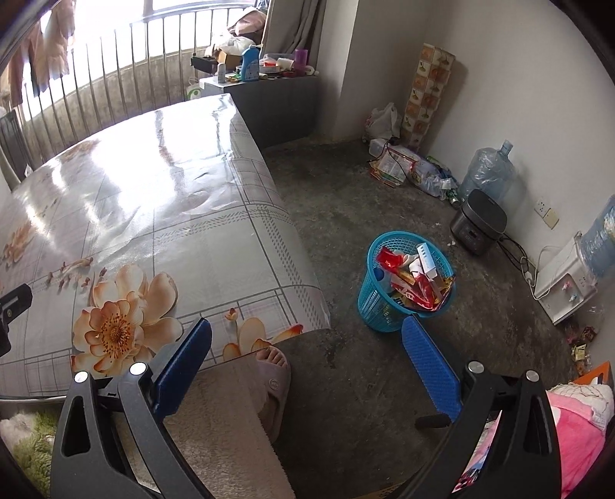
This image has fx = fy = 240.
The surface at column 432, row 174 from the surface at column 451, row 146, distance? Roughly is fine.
approx. 370 millimetres
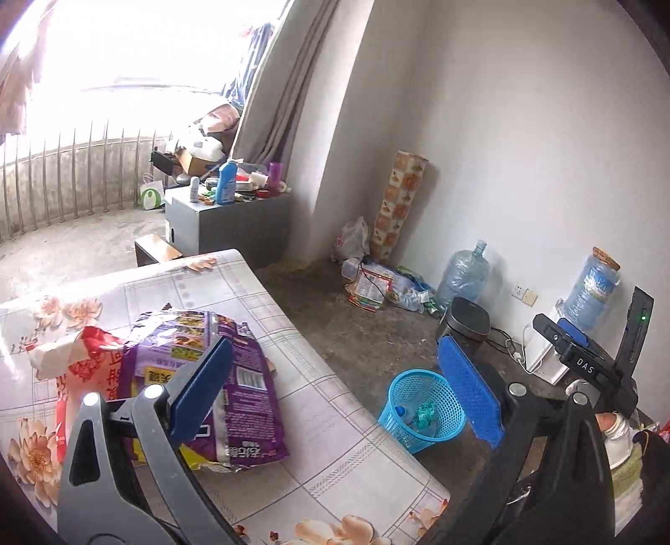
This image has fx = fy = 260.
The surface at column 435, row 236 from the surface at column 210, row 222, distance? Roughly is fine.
approx. 1322 millimetres
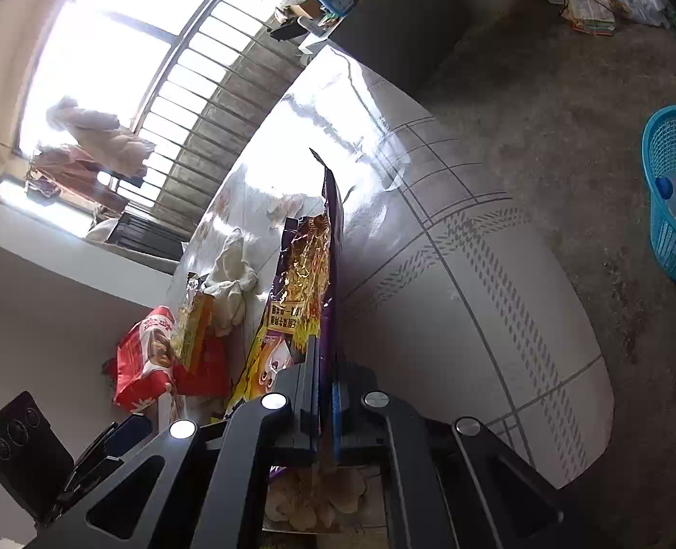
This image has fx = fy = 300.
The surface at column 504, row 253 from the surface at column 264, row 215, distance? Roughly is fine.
approx. 257 millimetres
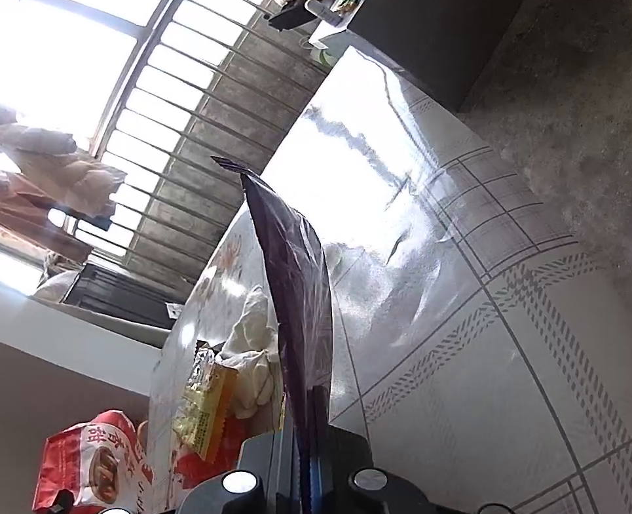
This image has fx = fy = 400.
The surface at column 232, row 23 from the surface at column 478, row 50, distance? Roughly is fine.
approx. 1582 millimetres
